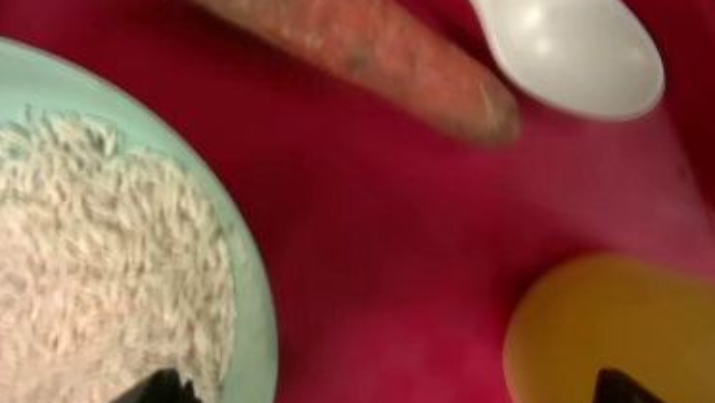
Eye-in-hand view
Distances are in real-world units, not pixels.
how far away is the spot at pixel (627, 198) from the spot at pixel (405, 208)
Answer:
2.6 in
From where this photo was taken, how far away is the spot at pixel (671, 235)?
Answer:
7.2 in
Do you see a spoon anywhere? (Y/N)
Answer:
Y
